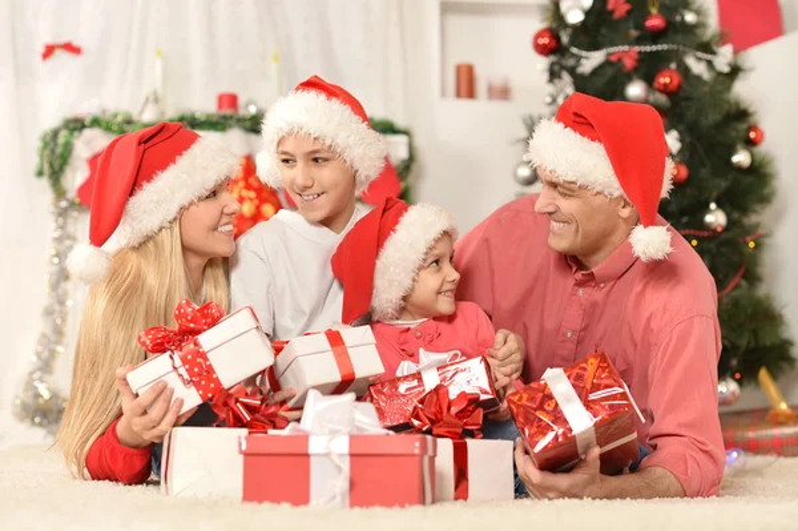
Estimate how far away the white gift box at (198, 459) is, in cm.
185.0
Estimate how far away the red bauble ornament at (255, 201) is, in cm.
407.0
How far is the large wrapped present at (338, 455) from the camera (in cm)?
159.2
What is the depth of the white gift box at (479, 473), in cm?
191.6
